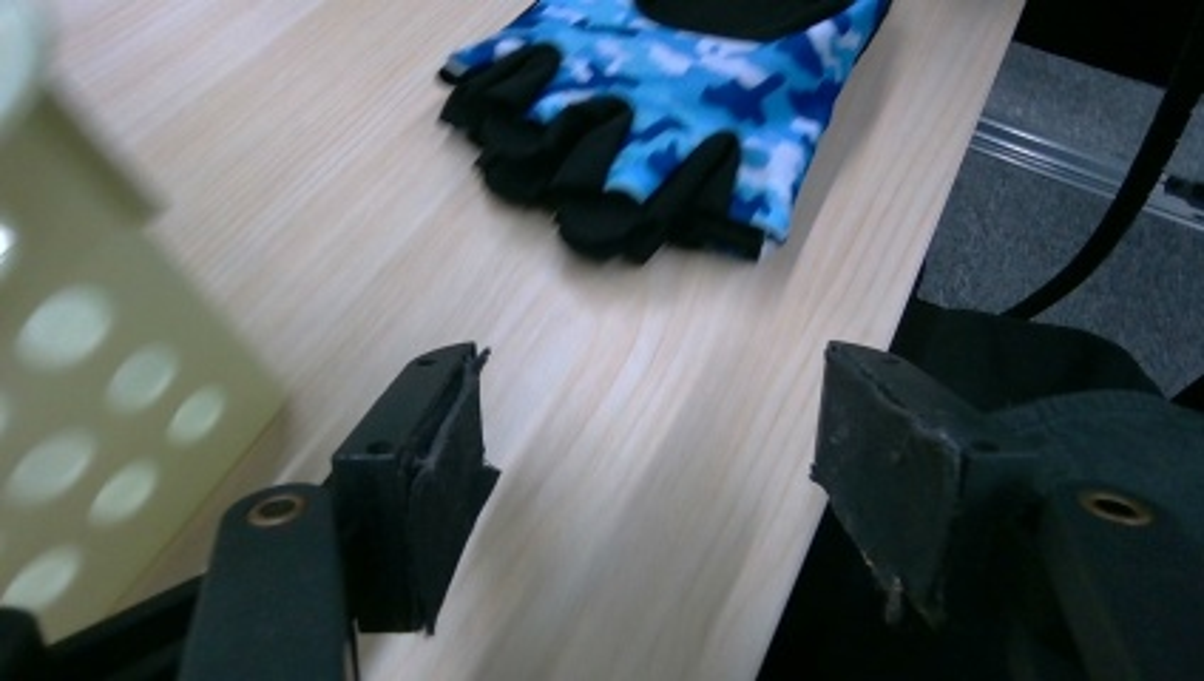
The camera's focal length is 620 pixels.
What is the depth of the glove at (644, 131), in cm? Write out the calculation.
Real size ≈ 8.9 cm
Opposite edges: (464, 131), (822, 131)
Apparent size = 822 - 464 = 358 px
Depth = focal length · real size / apparent size = 620 · 8.9 / 358 = 15.4 cm
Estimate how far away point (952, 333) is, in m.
0.264
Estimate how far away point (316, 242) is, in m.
0.147
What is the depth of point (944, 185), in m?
0.165
